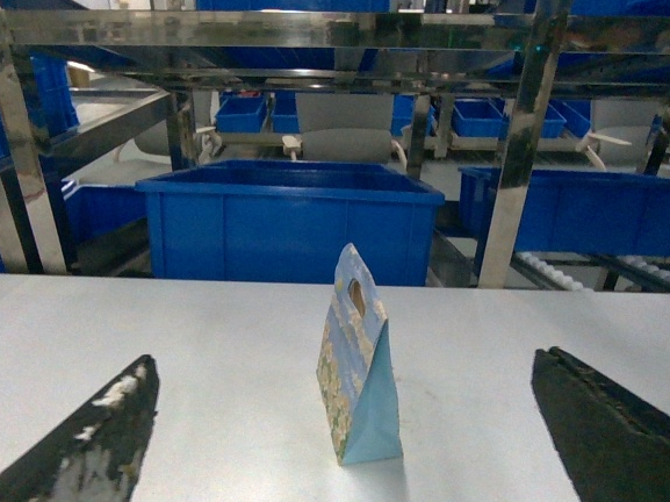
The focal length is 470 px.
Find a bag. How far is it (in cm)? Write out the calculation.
Location: (353, 370)
Opposite edges: (340, 255), (366, 460)
Size in pixels = √((366 - 340)² + (460 - 255)²) = 207 px
Actual size ≈ 18.2 cm
Depth = focal length × actual size / size in pixels = 470 × 18.2 / 207 = 41.3 cm
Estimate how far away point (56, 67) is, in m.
0.82
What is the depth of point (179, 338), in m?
0.57
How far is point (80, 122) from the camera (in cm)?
90.2
